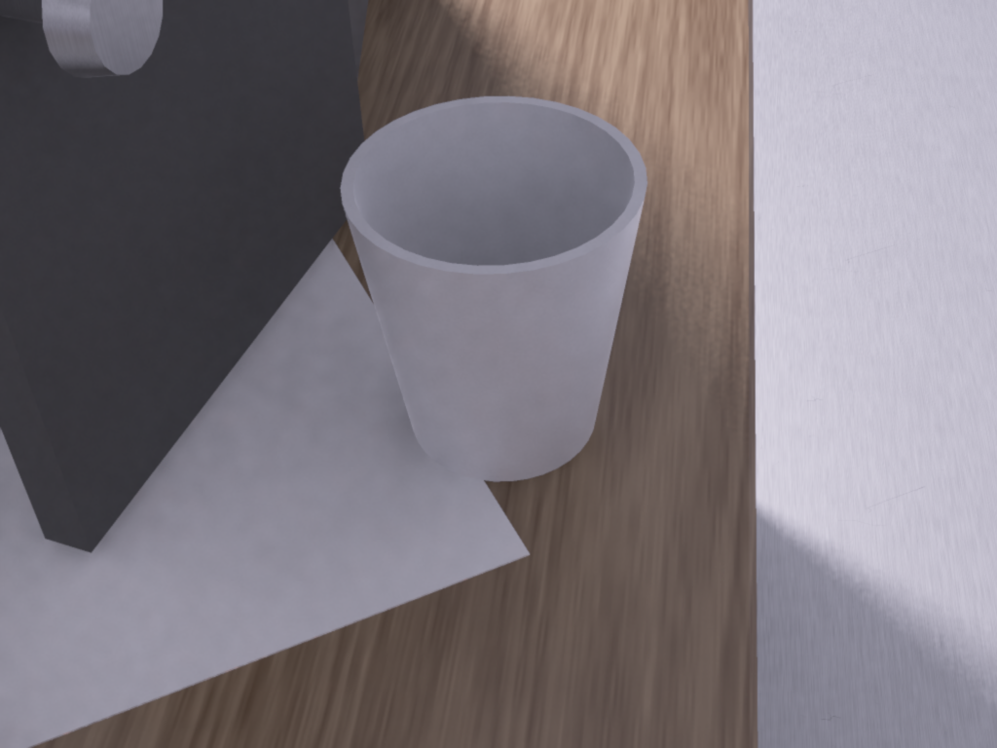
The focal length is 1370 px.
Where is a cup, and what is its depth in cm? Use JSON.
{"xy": [498, 328], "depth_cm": 31.5}
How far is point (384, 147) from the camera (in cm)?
34.3
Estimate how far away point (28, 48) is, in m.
0.279
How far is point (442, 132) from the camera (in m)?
0.353
